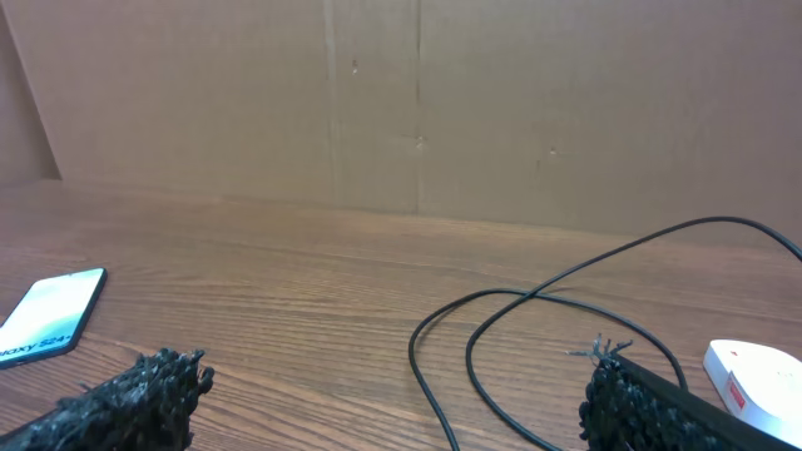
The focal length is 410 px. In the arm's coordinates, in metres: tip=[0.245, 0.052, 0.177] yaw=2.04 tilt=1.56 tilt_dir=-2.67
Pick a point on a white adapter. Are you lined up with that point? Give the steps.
White adapter: pixel (756, 373)
Spot straight below the gripper: below the image
Gap right in the image: about 0.263 m
Gap up in the image: about 0.157 m
Image right, in the arm's axes = (cos(yaw), sin(yaw)) = (cos(2.04), sin(2.04)) = (-0.452, 0.892)
Image up, in the arm's axes = (-sin(yaw), cos(yaw)) = (-0.892, -0.452)
Move = gap right * image right + gap up * image up = 0.263 * (-0.452, 0.892) + 0.157 * (-0.892, -0.452) = (-0.259, 0.164) m
Goal = tip + move = (0.245, 0.052) + (-0.259, 0.164) = (-0.014, 0.216) m
Length of the move = sqrt((-0.259)^2 + 0.164^2) = 0.307 m
Lined up (within 0.02 m)? 0.307 >= 0.02, so no
